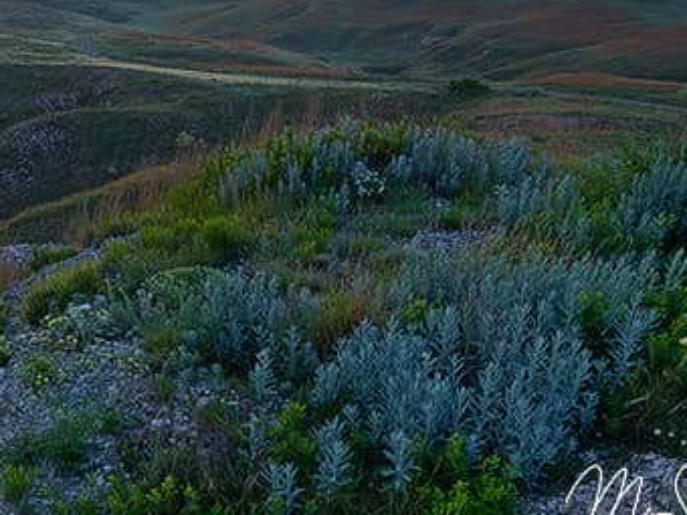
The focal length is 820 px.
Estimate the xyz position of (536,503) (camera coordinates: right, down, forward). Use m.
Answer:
(0.98, 1.27, 4.32)

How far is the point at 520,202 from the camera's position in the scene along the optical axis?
776cm

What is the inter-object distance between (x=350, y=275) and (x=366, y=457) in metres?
2.20

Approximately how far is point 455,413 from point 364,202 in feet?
15.1

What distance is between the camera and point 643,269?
5819 millimetres

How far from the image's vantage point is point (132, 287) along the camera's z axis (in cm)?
654

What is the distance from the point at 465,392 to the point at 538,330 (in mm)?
879

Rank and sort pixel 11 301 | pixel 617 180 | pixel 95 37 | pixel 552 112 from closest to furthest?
pixel 11 301 → pixel 617 180 → pixel 552 112 → pixel 95 37

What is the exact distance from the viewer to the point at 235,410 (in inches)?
191

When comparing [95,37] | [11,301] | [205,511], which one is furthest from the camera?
[95,37]

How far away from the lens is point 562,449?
4.59 m

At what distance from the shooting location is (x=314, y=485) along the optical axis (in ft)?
13.9

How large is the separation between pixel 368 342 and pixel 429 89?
30.6m

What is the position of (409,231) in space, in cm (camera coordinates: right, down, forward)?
(61, -25, 791)

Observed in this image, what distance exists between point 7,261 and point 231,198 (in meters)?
2.47

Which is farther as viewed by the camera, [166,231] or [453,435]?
[166,231]

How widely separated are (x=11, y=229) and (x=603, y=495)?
17382mm

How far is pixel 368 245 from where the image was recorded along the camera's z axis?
23.7 feet

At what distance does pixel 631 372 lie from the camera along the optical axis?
16.7 ft

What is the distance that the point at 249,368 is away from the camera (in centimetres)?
530

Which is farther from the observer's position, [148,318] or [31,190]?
[31,190]

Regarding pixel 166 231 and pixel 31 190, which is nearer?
pixel 166 231

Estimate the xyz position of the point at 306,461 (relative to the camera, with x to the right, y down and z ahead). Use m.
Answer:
(-0.20, 1.09, 4.37)
